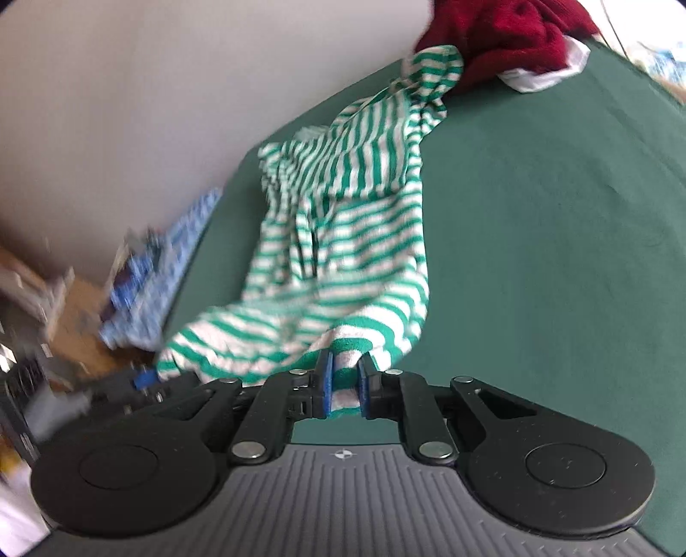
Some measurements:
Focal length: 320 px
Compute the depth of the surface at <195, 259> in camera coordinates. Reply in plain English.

The distance from the camera to the surface at <195, 259> is 22.4 in.

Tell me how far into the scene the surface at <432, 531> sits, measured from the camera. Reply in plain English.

From where the picture was taken, the surface at <432, 531> is about 1.5 in away.

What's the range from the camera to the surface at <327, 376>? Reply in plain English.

Relative to the camera, the surface at <327, 376> sits at a depth of 4.0 in.

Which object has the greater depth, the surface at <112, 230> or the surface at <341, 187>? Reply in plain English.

Comparing the surface at <112, 230> with the surface at <341, 187>, the object at greater depth is the surface at <112, 230>.

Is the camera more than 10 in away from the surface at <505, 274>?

No

